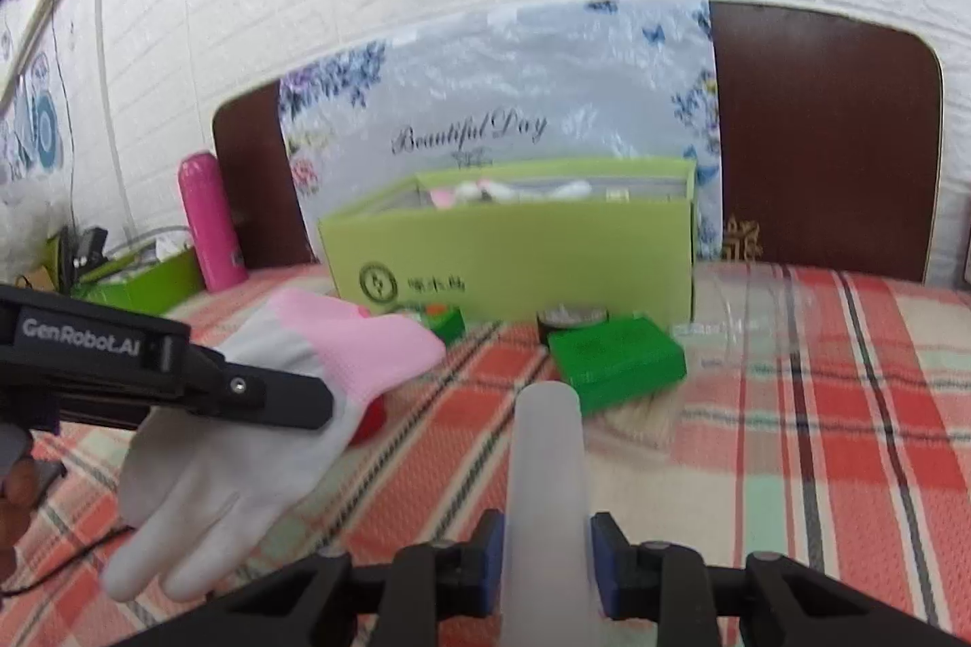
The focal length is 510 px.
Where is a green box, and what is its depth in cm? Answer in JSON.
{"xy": [615, 361], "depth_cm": 25.0}
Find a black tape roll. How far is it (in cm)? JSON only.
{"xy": [571, 317], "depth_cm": 31.7}
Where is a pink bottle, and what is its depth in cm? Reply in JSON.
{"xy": [206, 221], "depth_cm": 53.0}
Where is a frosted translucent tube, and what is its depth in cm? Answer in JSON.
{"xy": [547, 462], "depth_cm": 15.2}
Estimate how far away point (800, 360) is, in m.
0.28
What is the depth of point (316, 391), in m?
0.16
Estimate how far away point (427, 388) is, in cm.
30.0
